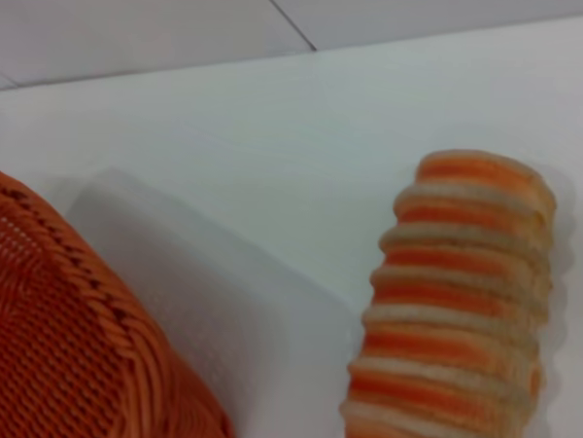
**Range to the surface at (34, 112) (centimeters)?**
56.5 centimeters, roughly.

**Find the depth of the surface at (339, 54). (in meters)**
Estimated at 0.343 meters.

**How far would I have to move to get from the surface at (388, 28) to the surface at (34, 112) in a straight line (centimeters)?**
38.8 centimeters

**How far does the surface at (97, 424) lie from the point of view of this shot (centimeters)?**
The camera is 30.8 centimeters from the surface at (97, 424).

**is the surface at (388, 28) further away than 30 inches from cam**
No

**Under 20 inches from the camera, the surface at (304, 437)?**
Yes

